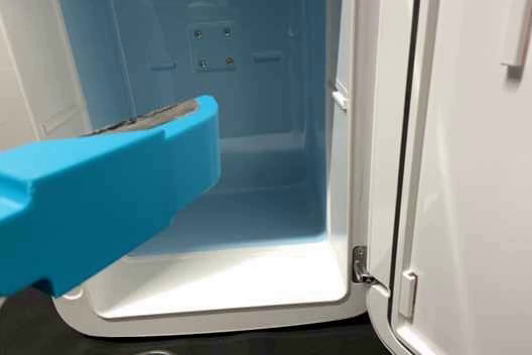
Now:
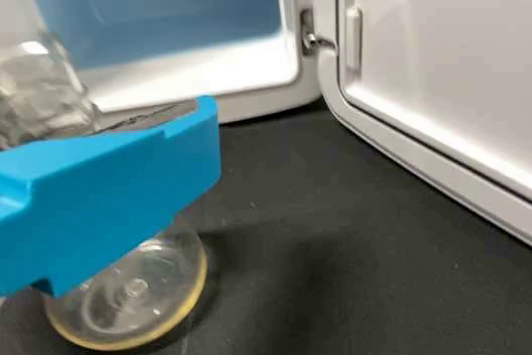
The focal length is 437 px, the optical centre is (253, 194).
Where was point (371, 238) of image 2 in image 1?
out of view
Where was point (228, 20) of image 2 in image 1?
[273, 210]
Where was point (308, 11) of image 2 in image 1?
[362, 248]
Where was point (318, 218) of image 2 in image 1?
out of view
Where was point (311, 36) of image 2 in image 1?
[364, 273]
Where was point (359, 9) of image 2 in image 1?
[415, 273]
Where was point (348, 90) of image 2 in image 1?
[398, 330]
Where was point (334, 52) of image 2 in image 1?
[385, 293]
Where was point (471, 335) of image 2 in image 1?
out of view
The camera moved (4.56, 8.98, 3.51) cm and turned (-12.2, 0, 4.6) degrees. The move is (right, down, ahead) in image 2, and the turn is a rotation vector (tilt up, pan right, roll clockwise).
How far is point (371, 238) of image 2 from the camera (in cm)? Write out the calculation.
Same point in image 1: out of view, so can't triangulate
Estimated depth ≈ 24.7 cm
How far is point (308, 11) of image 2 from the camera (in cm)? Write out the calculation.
Same point in image 1: (362, 248)
Lens distortion: small
With the camera's turn undone = (362, 248) rotated by (12.2, 0, -4.6) degrees = (362, 146)
Disparity in y = 146 - 11 = 135 px
Pixels from centre = 146 - 194 = -48 px
Depth = (focal length × move down - pixels from centre × move ahead) / disparity = (437 × 8.98 - (-48) × 3.51) / 135 = (3924.26 - (-168.48)) / 135 = 4092.74 / 135 = 30.3 cm
